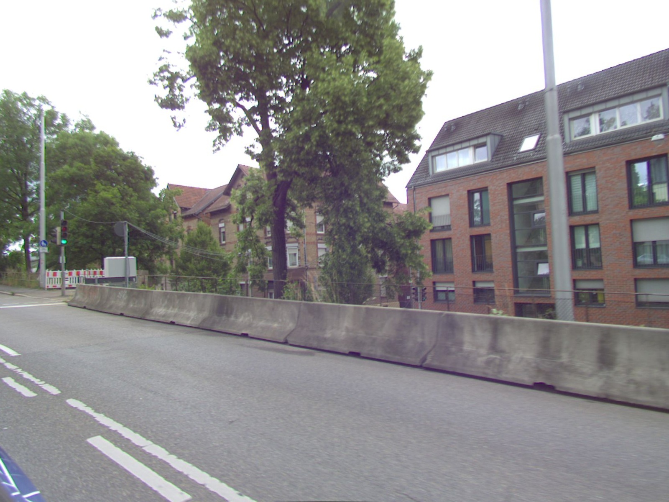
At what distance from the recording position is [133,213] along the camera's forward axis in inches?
1059

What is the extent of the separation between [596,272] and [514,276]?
161 inches

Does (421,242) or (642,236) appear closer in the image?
(421,242)

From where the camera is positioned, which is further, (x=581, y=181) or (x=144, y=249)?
(x=144, y=249)

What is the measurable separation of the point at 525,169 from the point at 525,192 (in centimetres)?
305

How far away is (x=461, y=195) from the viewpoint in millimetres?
26285

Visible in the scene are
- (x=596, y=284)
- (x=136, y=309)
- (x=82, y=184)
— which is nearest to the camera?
(x=136, y=309)

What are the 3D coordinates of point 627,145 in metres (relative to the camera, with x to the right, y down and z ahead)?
(13.89, -4.87, 19.96)

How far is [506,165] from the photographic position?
2416cm

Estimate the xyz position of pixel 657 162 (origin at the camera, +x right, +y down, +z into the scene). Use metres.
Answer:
(15.09, -4.01, 19.70)

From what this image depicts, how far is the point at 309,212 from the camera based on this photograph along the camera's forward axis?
14.9 m

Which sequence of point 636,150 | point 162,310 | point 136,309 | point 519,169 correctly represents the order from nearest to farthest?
1. point 162,310
2. point 136,309
3. point 636,150
4. point 519,169

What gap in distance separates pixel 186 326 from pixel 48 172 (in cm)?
2616

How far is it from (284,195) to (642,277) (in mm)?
17708

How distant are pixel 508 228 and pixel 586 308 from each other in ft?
18.7

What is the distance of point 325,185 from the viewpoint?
12.3m

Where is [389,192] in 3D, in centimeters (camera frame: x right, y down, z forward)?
(178, -185, 1354)

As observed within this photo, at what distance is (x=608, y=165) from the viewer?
813 inches

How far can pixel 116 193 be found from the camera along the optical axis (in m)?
28.7

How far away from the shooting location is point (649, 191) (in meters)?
19.7

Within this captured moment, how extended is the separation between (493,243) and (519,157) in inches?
196

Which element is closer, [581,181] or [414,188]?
[581,181]

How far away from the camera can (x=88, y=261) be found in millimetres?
27589
